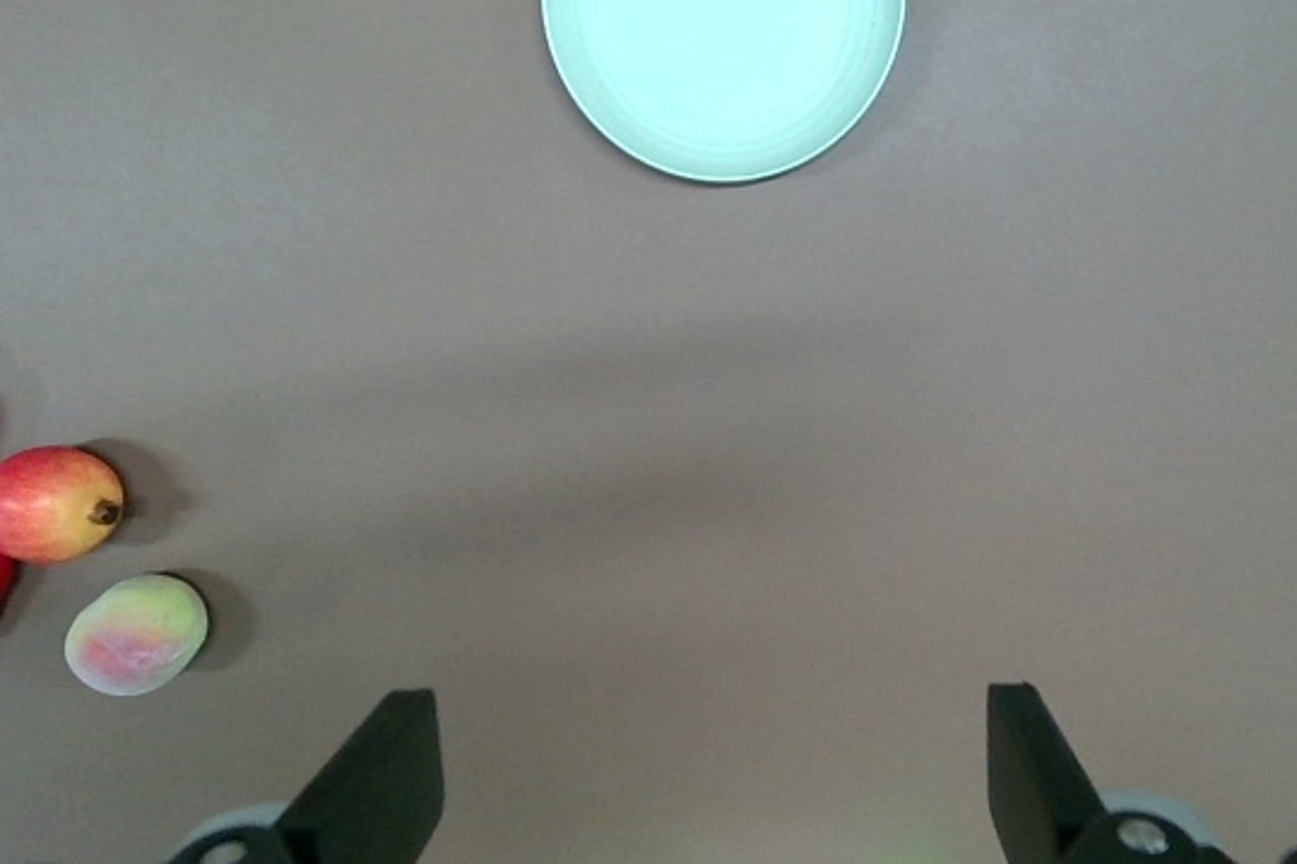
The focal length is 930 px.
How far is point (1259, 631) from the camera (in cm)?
65.8
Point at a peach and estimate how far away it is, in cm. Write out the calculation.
Position in the image: (140, 634)
Edge pixels: (100, 597), (177, 674)
Apparent size = √((177 − 100)² + (674 − 597)²) = 109 px
Real size ≈ 7.2 cm
Distance = focal length × real size ÷ apparent size = 930 × 7.2 ÷ 109 = 61.4 cm
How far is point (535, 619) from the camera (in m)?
0.670
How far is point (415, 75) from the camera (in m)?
0.602
